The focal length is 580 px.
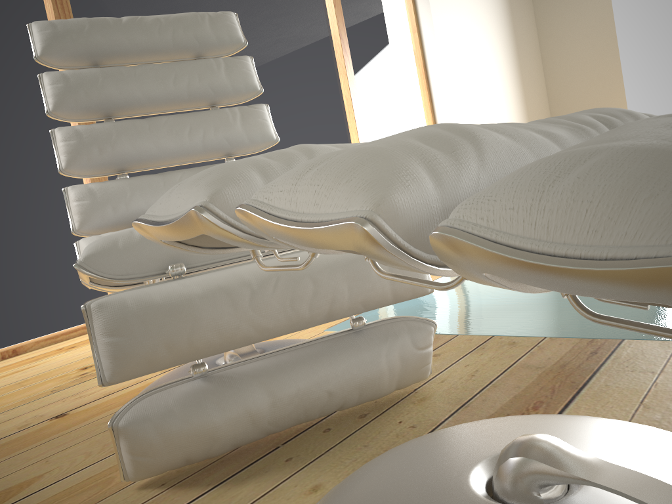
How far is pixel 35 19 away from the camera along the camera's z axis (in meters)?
2.40

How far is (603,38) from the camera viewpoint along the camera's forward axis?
565 centimetres

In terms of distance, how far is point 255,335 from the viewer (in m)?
0.89

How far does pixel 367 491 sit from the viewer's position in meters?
0.66

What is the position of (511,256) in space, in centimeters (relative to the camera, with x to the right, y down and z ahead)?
(7, 1, 24)

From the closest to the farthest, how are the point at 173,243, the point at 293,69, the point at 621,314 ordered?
the point at 173,243, the point at 621,314, the point at 293,69

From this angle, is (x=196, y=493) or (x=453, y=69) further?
(x=453, y=69)

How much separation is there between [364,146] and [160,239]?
0.71 feet

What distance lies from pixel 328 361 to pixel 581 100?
18.8ft

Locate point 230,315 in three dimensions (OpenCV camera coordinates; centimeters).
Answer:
(-16, 12, 86)

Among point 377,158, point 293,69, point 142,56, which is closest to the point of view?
point 377,158

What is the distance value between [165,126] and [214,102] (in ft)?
0.64

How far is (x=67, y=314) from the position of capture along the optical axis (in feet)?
7.83

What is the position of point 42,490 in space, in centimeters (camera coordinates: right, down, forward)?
(-48, 42, 95)

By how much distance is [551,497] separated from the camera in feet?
1.84

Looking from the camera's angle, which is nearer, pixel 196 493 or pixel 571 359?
pixel 196 493

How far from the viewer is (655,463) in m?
0.59

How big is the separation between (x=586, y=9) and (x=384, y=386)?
5.82 metres

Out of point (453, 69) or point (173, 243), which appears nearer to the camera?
point (173, 243)

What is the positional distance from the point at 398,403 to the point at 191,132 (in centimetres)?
88

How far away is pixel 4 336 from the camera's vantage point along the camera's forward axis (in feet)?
7.24

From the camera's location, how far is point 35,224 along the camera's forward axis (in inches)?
91.6

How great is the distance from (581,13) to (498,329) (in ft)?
17.7
